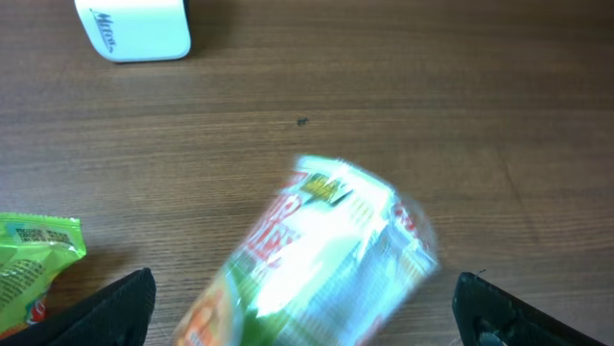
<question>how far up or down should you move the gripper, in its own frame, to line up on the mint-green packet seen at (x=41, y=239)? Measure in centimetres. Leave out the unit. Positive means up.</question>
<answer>-3.8</answer>
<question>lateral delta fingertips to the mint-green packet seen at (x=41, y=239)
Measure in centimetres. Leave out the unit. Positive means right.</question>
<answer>-15.1</answer>
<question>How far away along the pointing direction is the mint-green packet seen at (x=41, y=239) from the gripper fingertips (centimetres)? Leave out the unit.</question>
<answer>7.2</answer>
